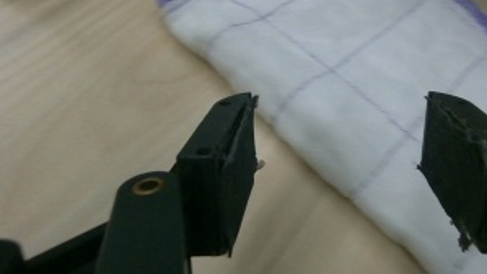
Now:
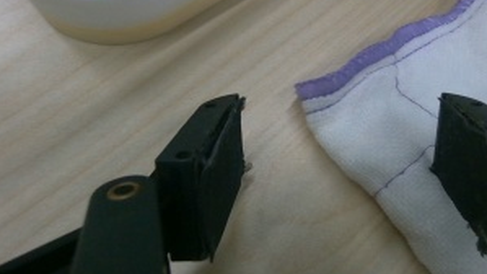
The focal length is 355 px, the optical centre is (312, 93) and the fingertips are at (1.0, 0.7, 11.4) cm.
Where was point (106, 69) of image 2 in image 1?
[23, 5]
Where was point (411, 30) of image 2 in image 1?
out of view
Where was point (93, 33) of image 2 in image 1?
out of view
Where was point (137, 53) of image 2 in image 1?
out of view
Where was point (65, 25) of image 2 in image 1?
out of view
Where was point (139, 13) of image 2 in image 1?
out of view
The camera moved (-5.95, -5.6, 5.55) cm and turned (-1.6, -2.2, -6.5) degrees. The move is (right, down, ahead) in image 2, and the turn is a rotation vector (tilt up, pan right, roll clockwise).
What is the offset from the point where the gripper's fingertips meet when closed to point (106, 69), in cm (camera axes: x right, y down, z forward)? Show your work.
Same point in image 1: (23, 5)
Lens distortion: small
With the camera's turn undone = (23, 5) rotated by (1.6, 2.2, 6.5) degrees = (55, -34)
Parallax in y = -34 − 69 = -103 px
Pixels from centre = -34 − 93 = -127 px
Depth = (focal length × move down − pixels from centre × move ahead) ÷ parallax = (355 × (-5.6) − (-127) × 5.55) ÷ (-103) = (-1988 − (-704.85)) ÷ (-103) = -1283.15 ÷ (-103) = 12.5 cm
Right of the camera = (x − centre x) × depth ÷ focal length = (106 − 312) × 12.5 ÷ 355 = -7.3 cm
Down from the camera = (y − centre y) × depth ÷ focal length = (69 − 93) × 12.5 ÷ 355 = -0.8 cm
From the fingertips = (right, down, depth) − fingertips = (-7.3, -0.8, 12.5) − (1.0, 0.7, 11.4) = (-8.3, -1.5, 1.1) cm
Would closing now pinch that exact spot? no
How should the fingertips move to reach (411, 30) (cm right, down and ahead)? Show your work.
Same point in image 1: out of view, so can't triangulate
Depth ≈ 13.7 cm
Right of the camera = (x − centre x) × depth ÷ focal length = (411 − 312) × 13.7 ÷ 355 = 3.8 cm
Down from the camera = (y − centre y) × depth ÷ focal length = (30 − 93) × 13.7 ÷ 355 = -2.4 cm
From the fingertips = (right, down, depth) − fingertips = (3.8, -2.4, 13.7) − (1.0, 0.7, 11.4) = (2.8, -3.1, 2.3) cm
Would closing now pinch that exact spot? no
